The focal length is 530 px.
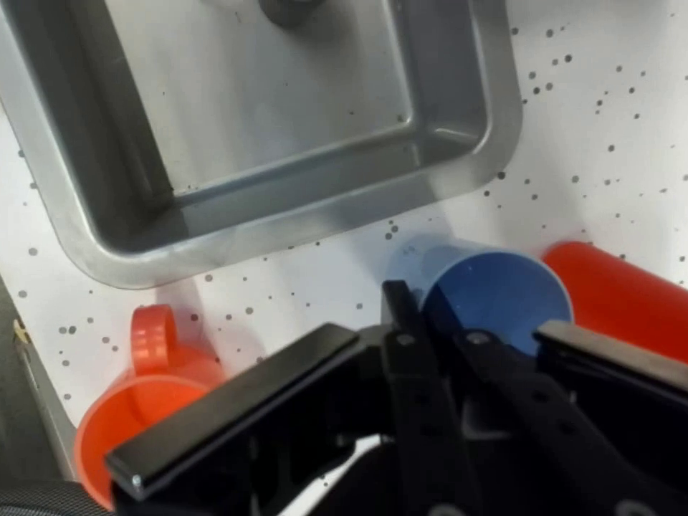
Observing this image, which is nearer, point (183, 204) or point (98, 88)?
point (98, 88)

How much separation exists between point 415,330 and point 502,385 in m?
0.03

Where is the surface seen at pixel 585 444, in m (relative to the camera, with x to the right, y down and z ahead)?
(0.039, 0.030, 0.086)

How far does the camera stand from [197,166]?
0.26 metres

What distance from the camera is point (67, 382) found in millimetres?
205

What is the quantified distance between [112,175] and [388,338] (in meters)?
0.15

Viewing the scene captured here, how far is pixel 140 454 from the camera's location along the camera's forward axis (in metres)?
0.09

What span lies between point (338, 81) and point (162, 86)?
85 mm

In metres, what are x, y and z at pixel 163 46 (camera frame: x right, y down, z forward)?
(-0.085, -0.100, 0.245)

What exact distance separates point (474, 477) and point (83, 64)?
224 mm

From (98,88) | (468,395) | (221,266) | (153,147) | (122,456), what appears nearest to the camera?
(122,456)

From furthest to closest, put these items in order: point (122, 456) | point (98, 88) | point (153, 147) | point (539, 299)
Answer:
point (153, 147), point (98, 88), point (539, 299), point (122, 456)

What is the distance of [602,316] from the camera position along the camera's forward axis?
0.617 ft

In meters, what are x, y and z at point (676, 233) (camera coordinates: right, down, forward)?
(0.145, -0.010, 0.234)

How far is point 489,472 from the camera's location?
8.8 cm

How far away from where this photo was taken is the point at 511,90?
7.93 inches

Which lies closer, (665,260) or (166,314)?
(166,314)

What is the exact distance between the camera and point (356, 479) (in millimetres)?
87

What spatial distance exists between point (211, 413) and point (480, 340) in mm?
67

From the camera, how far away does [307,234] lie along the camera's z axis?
0.666 feet

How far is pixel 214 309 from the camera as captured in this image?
207mm

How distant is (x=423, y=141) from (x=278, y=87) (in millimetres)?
77

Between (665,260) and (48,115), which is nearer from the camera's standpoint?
(48,115)
